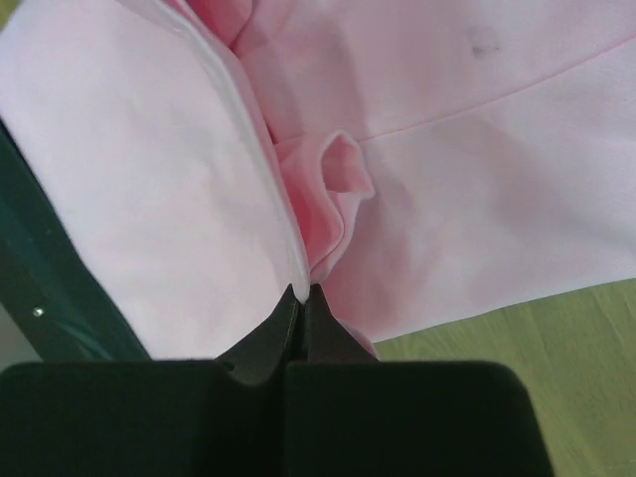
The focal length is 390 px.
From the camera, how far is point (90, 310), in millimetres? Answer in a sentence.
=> The range from the camera to point (90, 310) is 293 millimetres.
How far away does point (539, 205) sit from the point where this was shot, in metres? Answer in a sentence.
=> The camera is separated from point (539, 205) by 0.158 metres.
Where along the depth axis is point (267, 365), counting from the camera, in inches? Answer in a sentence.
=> The z-distance from the camera to point (267, 365) is 3.0 inches.
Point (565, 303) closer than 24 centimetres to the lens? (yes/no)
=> Yes
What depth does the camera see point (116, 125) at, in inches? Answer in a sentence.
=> Point (116, 125) appears at a camera distance of 8.2 inches.
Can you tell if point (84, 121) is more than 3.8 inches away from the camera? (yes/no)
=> Yes
